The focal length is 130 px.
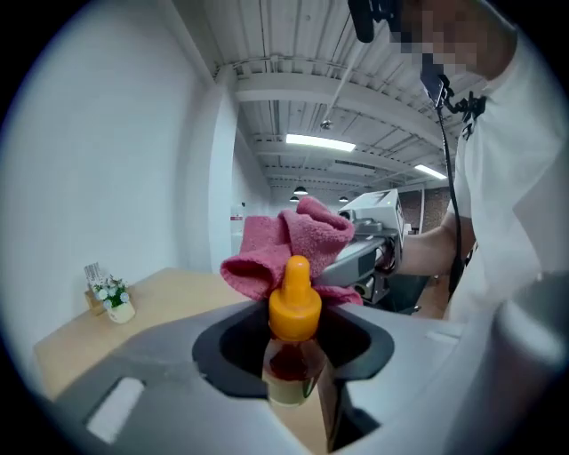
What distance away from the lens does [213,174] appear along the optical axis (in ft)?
3.652

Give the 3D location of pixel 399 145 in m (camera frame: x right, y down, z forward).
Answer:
(2.557, -1.930, 2.235)

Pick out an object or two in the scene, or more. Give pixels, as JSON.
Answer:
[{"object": "small bottle", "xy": [292, 342]}, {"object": "cloth", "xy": [289, 243]}]

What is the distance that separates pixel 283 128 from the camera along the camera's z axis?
2356 mm

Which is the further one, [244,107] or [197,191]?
[244,107]

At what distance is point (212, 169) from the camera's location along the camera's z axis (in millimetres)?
1088

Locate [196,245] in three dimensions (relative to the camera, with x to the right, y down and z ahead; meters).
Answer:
(-0.847, 0.149, 1.106)

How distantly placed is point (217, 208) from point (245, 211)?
1675 millimetres

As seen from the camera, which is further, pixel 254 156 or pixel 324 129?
pixel 254 156

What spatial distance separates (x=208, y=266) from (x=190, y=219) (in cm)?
46.7

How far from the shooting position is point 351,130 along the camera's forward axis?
7.097 ft

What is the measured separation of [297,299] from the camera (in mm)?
82

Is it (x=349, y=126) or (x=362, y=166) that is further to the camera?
(x=362, y=166)

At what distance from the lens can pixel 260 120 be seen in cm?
209.0

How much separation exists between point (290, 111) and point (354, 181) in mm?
3371

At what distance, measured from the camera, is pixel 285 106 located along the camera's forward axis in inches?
68.41

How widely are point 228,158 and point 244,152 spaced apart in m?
1.457

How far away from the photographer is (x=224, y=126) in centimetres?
114.5
